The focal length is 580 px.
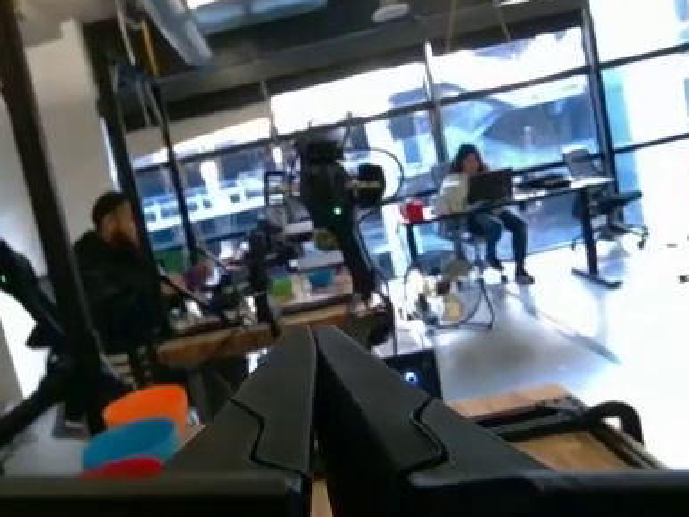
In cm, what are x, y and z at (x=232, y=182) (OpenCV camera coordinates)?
(-93.7, -63.3, 478.3)

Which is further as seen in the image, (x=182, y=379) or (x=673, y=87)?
(x=673, y=87)

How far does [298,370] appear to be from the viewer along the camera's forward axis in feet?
0.282

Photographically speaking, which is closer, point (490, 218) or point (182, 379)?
point (182, 379)

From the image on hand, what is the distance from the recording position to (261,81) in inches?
187.41

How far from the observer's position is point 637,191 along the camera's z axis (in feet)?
16.673

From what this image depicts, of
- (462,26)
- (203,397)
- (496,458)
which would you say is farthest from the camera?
(462,26)

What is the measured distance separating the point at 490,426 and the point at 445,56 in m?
4.387

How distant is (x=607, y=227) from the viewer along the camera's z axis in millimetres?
5106

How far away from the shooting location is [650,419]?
2.644 metres

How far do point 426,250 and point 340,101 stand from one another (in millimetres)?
1403

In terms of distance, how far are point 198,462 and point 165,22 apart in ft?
11.968

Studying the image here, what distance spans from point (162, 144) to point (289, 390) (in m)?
4.705

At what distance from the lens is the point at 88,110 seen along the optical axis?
172.26 inches

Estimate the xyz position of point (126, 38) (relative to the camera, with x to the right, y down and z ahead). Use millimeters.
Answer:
(-1731, -1749, 4452)

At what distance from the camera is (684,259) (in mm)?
4829

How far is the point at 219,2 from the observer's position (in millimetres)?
4196
